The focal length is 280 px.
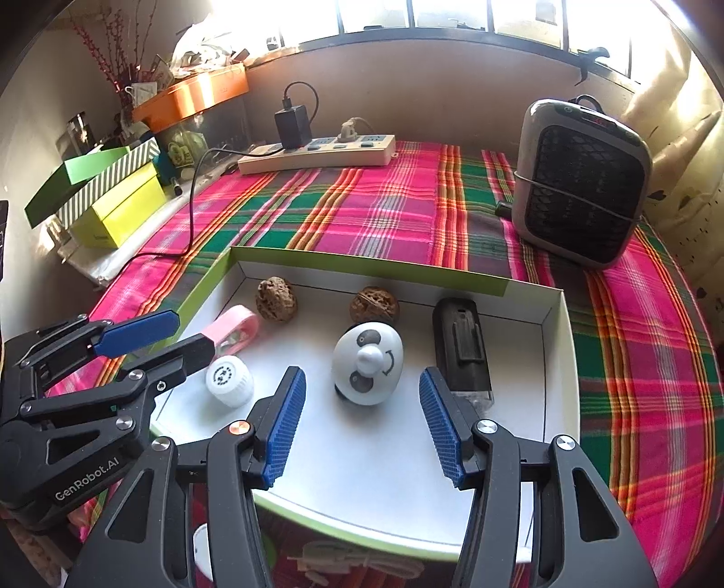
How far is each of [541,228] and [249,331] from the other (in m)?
0.238

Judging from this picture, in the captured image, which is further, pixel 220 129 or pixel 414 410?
pixel 220 129

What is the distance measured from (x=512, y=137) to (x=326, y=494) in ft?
1.816

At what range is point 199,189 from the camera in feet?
1.367

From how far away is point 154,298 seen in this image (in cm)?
23.3

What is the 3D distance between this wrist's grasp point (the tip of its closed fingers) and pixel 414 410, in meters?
0.037

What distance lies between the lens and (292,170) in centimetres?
38.1

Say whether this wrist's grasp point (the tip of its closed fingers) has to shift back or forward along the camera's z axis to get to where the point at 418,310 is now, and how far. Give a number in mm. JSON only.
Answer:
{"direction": "forward", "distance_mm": 51}

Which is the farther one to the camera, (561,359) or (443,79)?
(443,79)

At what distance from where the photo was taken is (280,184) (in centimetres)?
35.2

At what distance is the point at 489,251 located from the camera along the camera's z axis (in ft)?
0.703

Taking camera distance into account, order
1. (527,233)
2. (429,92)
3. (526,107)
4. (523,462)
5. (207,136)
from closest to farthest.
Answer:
(523,462)
(527,233)
(526,107)
(429,92)
(207,136)

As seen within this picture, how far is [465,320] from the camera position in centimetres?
14.8

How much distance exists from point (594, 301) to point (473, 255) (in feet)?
0.374

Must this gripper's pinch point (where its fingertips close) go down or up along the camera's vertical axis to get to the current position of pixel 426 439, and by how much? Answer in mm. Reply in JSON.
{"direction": "down", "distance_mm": 34}

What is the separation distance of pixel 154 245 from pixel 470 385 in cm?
39.7

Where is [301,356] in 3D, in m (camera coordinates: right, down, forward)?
(-0.036, 0.033, 0.170)

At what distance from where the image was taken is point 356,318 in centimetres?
16.5

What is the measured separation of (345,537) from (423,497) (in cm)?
5.1

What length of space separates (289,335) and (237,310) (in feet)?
0.129

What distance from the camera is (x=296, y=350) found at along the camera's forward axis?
0.569ft

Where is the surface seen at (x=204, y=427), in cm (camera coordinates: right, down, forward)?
(-9.7, 7.7, 14.2)

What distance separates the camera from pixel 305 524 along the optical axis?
0.260 ft

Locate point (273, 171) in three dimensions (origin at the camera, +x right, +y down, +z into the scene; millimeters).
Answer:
(-136, -209, 393)

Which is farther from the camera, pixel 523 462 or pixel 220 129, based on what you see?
pixel 220 129

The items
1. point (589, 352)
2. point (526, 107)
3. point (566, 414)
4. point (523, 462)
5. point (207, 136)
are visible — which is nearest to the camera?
point (523, 462)

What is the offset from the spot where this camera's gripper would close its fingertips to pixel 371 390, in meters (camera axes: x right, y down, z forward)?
(0.005, 0.008, 0.007)
